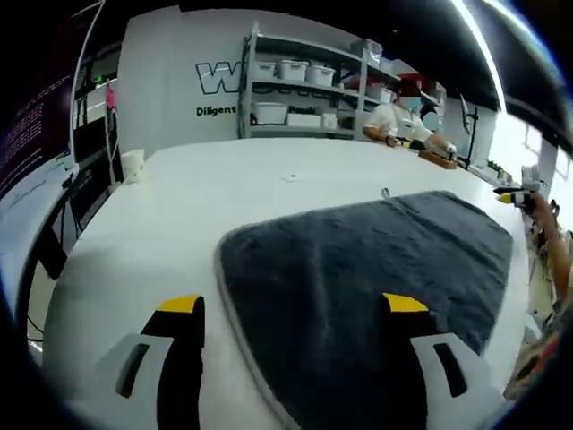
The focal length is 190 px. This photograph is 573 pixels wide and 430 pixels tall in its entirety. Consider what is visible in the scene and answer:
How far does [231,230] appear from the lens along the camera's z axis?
0.26 m

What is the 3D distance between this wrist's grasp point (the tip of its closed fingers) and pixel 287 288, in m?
0.05

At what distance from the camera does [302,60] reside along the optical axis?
2096 millimetres

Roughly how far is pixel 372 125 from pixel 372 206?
4.350ft

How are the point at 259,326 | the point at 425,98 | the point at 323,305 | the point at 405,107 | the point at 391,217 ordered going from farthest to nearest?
1. the point at 425,98
2. the point at 405,107
3. the point at 391,217
4. the point at 323,305
5. the point at 259,326

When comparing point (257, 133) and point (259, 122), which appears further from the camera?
point (257, 133)

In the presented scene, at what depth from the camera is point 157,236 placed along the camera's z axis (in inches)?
8.95

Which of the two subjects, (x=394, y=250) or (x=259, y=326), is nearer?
(x=259, y=326)

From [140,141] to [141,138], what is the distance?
0.05 m

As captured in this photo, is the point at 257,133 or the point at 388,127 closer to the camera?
the point at 388,127

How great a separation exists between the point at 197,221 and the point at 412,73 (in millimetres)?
5239

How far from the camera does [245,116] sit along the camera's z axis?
1.78 meters

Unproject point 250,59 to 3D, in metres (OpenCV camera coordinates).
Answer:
(-0.401, -1.558, 1.401)

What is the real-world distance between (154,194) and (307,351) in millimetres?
408

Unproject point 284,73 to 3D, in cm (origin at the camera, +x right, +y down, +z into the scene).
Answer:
(-6.4, -153.7, 164.0)

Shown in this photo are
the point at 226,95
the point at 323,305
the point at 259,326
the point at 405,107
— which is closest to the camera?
the point at 259,326

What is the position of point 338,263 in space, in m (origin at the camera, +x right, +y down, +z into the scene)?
(0.055, 0.055, 0.206)

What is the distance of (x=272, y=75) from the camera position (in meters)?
1.75

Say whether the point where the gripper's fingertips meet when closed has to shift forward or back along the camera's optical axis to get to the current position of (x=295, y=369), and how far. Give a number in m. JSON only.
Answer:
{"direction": "back", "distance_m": 0.019}

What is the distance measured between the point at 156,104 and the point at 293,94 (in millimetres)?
1900

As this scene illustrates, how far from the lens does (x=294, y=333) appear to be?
0.435 ft

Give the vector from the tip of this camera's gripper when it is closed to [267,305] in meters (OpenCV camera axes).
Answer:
(-0.018, 0.029, 0.031)

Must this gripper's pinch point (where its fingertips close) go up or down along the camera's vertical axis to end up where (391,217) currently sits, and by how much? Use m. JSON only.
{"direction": "up", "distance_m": 0.047}

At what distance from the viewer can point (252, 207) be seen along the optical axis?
12.38 inches

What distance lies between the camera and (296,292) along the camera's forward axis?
0.17m

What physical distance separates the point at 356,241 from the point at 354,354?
0.497 ft

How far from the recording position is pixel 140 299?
0.455ft
